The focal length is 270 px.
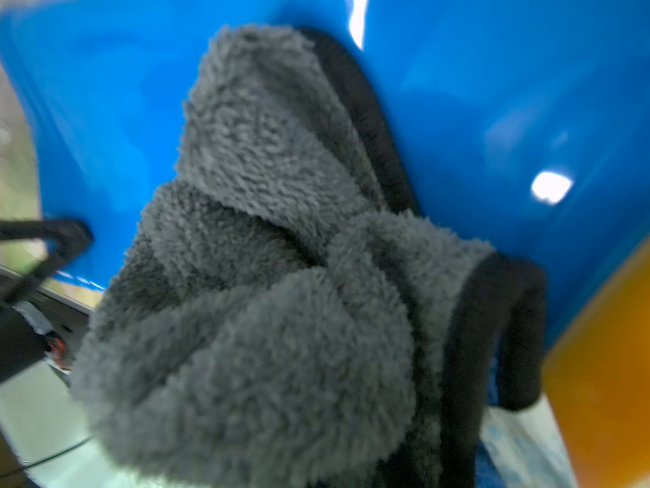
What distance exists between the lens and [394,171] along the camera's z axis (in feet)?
0.249

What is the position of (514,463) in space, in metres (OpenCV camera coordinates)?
(0.049, 0.053, 0.067)

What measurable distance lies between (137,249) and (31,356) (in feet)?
1.059

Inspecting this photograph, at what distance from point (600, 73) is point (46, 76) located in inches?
8.58

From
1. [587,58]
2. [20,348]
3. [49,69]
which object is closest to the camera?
[587,58]

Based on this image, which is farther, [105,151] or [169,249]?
[105,151]

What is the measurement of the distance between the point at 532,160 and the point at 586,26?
0.088 ft

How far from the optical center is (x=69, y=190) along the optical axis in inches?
6.75

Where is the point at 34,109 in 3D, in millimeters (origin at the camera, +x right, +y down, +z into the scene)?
(-154, -67, 155)

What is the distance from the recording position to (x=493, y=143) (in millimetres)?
70

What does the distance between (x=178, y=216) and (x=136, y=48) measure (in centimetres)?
8.4

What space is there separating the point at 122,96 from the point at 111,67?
0.035ft

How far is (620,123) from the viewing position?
5.7 centimetres

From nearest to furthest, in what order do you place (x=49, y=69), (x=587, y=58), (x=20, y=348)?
(x=587, y=58)
(x=49, y=69)
(x=20, y=348)

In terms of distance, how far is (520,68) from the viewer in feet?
0.201

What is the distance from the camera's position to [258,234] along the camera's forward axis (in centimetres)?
7.6

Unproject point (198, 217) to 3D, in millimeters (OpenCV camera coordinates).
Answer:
(-33, -7, 74)

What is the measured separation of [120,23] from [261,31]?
0.265 feet

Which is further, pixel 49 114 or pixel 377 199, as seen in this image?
pixel 49 114

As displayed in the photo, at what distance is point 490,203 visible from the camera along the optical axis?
0.074 meters

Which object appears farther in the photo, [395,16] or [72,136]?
[72,136]

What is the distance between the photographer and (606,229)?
6.3 cm

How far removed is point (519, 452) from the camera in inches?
2.64
